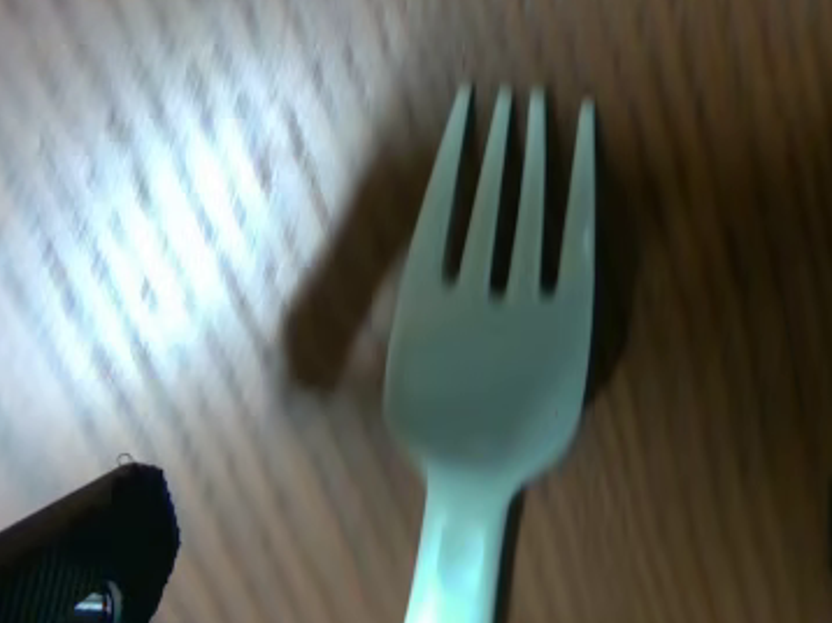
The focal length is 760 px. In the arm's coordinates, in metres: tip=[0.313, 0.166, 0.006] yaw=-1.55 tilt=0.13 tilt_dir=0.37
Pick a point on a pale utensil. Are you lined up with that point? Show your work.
Pale utensil: pixel (486, 368)
Spot straight below the gripper: (484, 470)
Offset right in the image ≈ -0.001 m
Offset up in the image ≈ 0.016 m
Image right, in the arm's axes = (cos(yaw), sin(yaw)) = (cos(-1.55), sin(-1.55)) = (0.021, -1.000)
Image up, in the arm's axes = (-sin(yaw), cos(yaw)) = (1.000, 0.021)
Move = offset right * image right + offset up * image up = -0.001 * (0.021, -1.000) + 0.016 * (1.000, 0.021) = (0.016, 0.001) m
New position = tip + move = (0.313, 0.166) + (0.016, 0.001) = (0.329, 0.167) m
Length of the move = sqrt(0.016^2 + 0.001^2) = 0.016 m
Lined up (within 0.02 m)? 0.016 < 0.02, so yes
